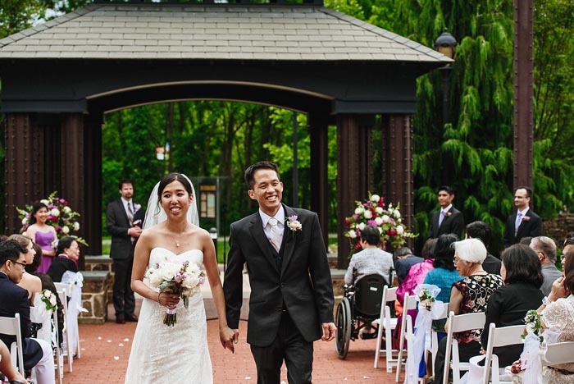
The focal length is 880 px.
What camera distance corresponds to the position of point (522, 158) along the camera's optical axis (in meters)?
12.2

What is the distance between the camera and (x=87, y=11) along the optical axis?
50.5 ft

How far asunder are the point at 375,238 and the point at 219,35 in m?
5.49

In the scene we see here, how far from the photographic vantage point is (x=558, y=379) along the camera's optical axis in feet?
18.8

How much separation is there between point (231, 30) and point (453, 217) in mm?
4892

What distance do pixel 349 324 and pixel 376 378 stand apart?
0.98m

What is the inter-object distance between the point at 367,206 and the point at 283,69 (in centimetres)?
270

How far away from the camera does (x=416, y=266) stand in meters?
9.88

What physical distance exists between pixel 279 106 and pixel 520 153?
6070 millimetres

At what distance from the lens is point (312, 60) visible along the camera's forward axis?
13.9 m

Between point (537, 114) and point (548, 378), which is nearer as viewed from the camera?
point (548, 378)

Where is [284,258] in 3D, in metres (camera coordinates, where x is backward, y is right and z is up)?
(-5.98, -0.02, -0.45)

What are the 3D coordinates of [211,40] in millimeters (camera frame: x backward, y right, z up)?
(-14531, -1256, 2505)

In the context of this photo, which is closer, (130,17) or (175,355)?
(175,355)

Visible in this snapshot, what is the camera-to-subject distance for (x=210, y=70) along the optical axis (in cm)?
1447

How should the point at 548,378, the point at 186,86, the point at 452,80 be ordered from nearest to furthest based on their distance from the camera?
the point at 548,378 < the point at 186,86 < the point at 452,80

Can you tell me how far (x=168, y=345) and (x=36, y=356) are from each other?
1920 millimetres

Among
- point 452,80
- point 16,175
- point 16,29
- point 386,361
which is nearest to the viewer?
point 386,361

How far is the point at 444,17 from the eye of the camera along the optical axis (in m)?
20.9

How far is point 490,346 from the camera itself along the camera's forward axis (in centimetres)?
626

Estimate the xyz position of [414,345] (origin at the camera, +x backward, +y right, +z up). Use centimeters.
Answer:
(-889, 129, -156)

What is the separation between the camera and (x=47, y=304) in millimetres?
8250

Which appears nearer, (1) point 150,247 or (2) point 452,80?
(1) point 150,247
